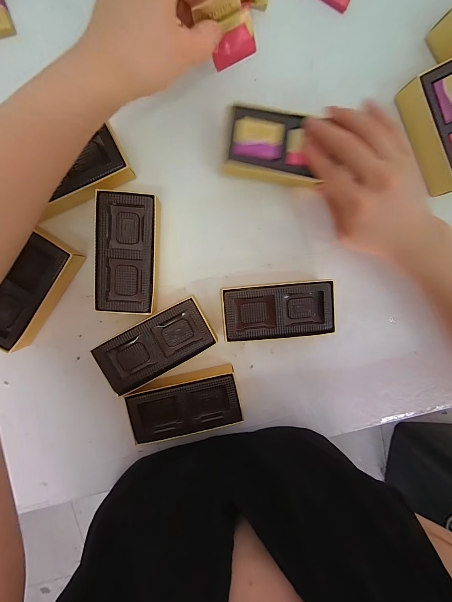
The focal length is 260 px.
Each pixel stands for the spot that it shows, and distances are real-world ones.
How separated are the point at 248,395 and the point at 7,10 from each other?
445 mm

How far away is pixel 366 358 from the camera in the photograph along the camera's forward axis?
0.311 meters

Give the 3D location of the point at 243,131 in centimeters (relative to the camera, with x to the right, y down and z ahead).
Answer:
(1.7, -15.7, 23.9)

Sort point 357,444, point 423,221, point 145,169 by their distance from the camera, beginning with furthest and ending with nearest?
point 357,444 → point 145,169 → point 423,221

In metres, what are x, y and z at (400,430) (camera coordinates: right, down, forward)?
(0.738, 0.549, 1.084)

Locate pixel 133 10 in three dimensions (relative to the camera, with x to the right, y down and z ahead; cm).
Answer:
(-6.0, -18.8, 16.6)

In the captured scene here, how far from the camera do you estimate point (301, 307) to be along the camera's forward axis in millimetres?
268

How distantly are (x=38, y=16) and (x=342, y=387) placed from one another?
0.495 m

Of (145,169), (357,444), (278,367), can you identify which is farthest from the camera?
(357,444)

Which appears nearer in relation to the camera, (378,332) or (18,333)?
(18,333)

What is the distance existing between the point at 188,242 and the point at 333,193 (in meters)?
0.152

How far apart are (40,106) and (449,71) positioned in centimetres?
35.0

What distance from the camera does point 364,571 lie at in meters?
0.239

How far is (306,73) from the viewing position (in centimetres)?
26.3

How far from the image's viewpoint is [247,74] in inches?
10.17

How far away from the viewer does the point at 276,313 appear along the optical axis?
0.873ft

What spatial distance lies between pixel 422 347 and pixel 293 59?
0.344 m

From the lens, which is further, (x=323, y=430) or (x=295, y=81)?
(x=323, y=430)

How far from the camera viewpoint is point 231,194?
0.904 ft

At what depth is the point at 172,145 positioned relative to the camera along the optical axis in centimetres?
25.9

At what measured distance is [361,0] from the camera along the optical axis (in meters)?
0.255

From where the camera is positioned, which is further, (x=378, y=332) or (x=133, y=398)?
(x=378, y=332)

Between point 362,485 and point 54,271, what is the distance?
0.372 meters
